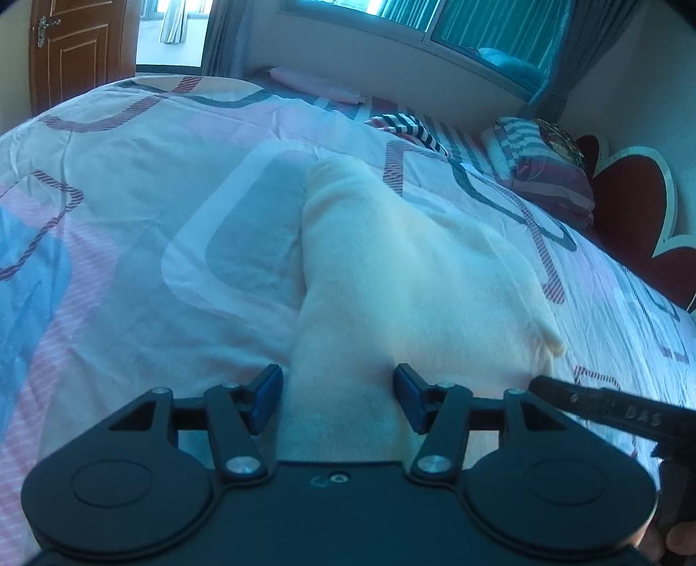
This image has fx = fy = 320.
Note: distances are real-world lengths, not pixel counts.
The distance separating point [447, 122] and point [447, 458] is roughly 2015 mm.
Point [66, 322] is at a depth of 129 mm.
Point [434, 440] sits 68 mm from the camera.
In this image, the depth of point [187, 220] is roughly 207 mm.
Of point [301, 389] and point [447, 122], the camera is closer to point [301, 389].
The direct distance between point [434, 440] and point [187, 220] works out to 209 mm.
